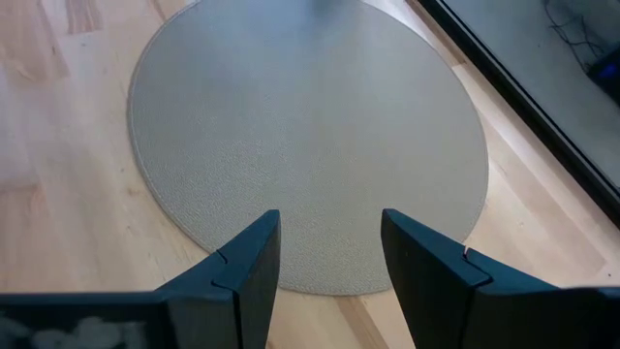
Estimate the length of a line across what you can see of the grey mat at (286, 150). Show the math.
Physical span ≈ 36.0 cm
Opposite edges: (134, 150), (486, 150)
Apparent span = 486 − 134 = 352 px
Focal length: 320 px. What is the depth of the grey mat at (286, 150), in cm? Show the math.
Depth = focal length × physical span / apparent span = 320 × 36.0 / 352 = 32.7 cm
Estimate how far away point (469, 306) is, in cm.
6.1
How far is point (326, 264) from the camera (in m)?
0.255
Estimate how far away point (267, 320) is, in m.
0.087
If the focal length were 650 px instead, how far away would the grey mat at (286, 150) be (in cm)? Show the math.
Depth = focal length × physical span / apparent span = 650 × 36.0 / 352 = 66.5 cm
